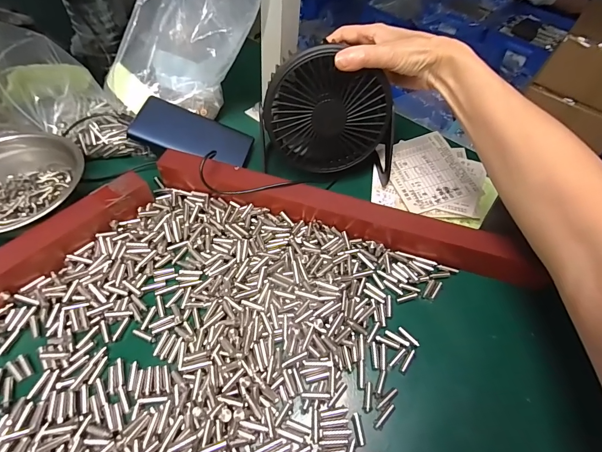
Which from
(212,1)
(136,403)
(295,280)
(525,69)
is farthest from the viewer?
(525,69)

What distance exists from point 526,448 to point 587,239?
0.159 metres

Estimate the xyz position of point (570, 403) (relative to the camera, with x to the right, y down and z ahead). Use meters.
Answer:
(0.210, 0.138, 0.274)

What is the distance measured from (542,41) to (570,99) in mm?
710

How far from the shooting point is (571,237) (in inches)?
9.71

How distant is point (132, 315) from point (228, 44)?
1.001 feet

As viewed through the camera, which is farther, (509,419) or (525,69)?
(525,69)

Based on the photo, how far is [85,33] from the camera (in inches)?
17.82

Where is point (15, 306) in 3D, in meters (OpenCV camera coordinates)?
(-0.246, 0.069, 0.304)

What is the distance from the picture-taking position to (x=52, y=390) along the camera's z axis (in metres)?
0.266

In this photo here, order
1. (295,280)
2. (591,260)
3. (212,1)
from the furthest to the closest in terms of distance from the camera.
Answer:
(212,1) > (295,280) > (591,260)

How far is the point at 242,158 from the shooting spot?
0.405 m

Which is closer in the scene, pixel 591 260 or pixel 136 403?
pixel 591 260

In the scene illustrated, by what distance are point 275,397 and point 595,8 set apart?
140.7 centimetres

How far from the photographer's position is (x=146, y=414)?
0.839ft

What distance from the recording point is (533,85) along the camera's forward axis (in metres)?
1.148

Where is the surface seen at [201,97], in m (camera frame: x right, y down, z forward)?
(-0.125, -0.161, 0.435)

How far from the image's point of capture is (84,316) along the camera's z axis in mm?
297

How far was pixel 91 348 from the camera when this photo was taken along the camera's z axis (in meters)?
0.285

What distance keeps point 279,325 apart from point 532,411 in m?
0.209

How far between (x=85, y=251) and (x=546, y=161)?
15.73 inches

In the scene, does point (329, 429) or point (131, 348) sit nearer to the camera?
point (329, 429)

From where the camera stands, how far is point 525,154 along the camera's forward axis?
0.888ft
